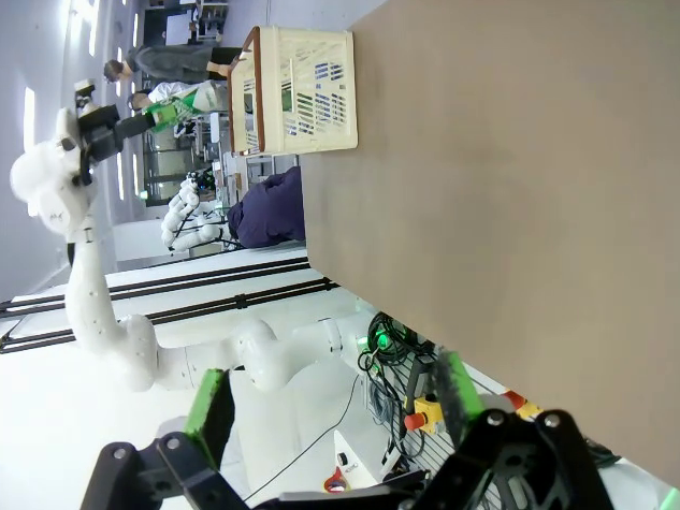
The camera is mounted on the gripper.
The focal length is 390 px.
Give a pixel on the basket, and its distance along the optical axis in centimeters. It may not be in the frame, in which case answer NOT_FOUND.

x=301, y=88, 70.1 cm

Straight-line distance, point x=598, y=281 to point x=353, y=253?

about 58.4 cm

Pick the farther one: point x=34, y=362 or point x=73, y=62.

point x=73, y=62

